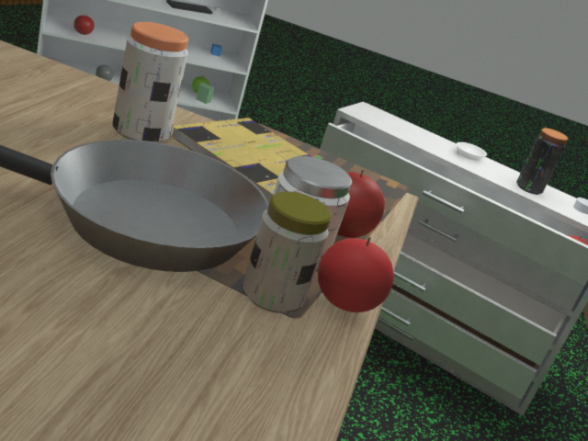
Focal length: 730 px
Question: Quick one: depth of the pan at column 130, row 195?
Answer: 0.843 meters

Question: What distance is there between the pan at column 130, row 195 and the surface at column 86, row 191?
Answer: 0.049 meters

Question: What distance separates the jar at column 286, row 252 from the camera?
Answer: 0.686 meters

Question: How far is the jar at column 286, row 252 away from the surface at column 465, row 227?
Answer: 1.264 meters

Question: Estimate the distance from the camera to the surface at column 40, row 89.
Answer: 1.056 meters

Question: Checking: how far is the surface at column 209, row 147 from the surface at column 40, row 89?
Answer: 0.276 meters

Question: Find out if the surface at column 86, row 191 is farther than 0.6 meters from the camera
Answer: yes

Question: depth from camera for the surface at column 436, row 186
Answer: 1.802 meters

